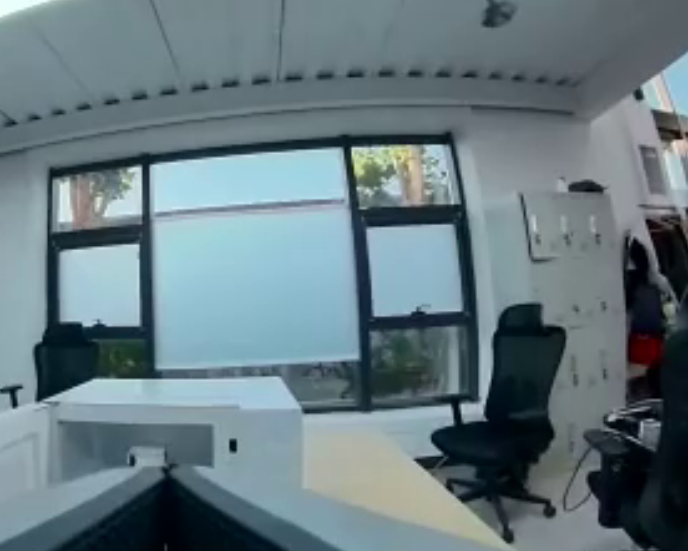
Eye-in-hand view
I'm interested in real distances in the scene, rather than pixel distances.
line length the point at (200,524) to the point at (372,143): 3.40 meters
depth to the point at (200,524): 0.08 meters
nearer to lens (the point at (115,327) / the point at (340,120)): the point at (115,327)
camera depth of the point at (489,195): 3.15 meters
